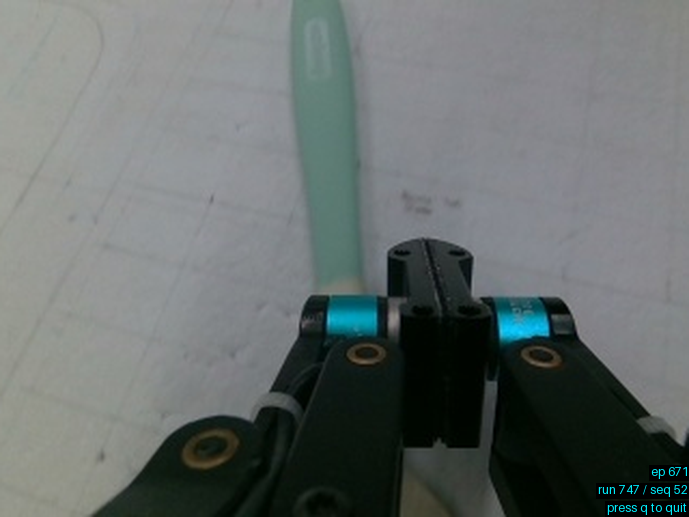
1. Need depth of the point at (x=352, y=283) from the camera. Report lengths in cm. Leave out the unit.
11
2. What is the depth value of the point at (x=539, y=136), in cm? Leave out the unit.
13
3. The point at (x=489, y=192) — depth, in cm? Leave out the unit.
12
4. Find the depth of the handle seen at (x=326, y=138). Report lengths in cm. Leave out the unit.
14
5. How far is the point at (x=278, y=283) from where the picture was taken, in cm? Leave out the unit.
12
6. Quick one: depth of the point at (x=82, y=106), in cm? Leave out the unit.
15
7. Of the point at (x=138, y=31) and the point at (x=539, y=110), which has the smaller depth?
point at (x=539, y=110)
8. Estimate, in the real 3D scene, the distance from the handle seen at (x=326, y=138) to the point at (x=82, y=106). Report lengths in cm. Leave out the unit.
8
